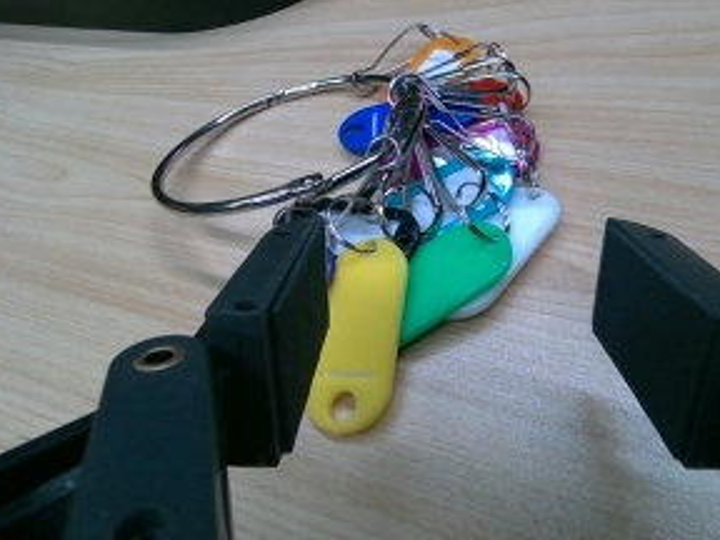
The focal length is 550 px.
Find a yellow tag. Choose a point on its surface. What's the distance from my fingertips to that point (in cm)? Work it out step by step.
Where the fingertips would meet: at (462, 271), depth ≈ 11.2 cm
Yellow tag: at (358, 326), depth ≈ 12.4 cm
Forward = object depth − fingertip depth = 12.4 − 11.2 = 1.2 cm
Right of the fingertips ≈ -2.3 cm
Down from the fingertips ≈ 1.3 cm
Distance = √(forward² + right² + down²) = √(1.2² + (-2.3)² + 1.3²) = 2.9 cm
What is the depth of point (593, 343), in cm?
12.6
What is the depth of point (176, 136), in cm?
20.3
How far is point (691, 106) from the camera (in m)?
0.170
